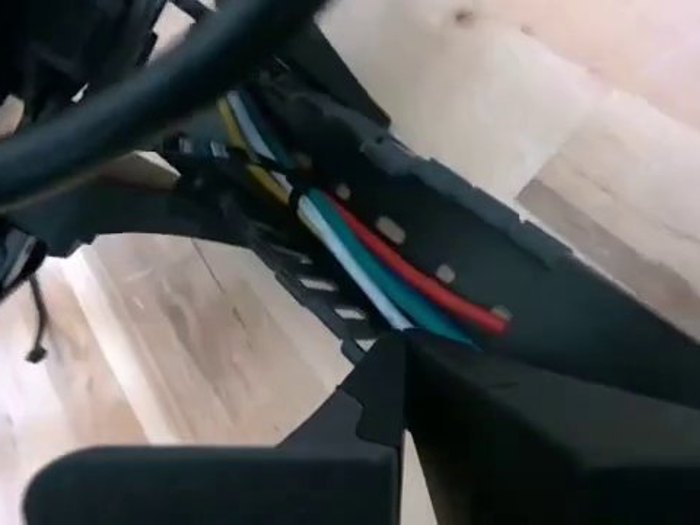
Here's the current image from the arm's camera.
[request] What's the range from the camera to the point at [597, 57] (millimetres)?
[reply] 120 mm
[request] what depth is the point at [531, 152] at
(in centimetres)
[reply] 12.6 cm
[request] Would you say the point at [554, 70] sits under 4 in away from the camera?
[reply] nope
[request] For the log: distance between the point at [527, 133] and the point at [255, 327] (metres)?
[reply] 0.108 m
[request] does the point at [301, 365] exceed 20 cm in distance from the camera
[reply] nope
